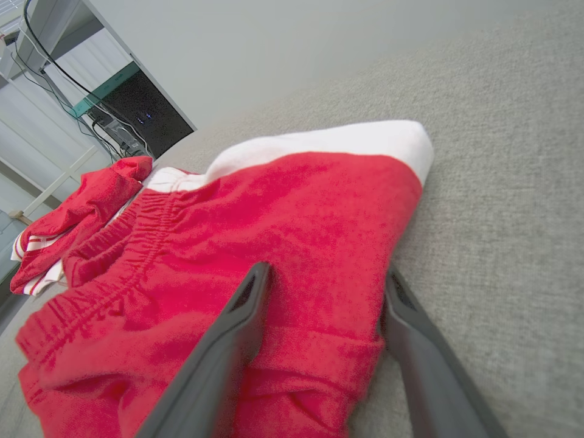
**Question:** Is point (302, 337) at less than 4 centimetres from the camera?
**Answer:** No

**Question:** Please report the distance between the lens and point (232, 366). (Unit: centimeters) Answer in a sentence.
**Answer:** It's roughly 7.0 centimetres from the lens.

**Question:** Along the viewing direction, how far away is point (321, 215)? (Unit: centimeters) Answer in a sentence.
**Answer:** It's about 9.9 centimetres away.

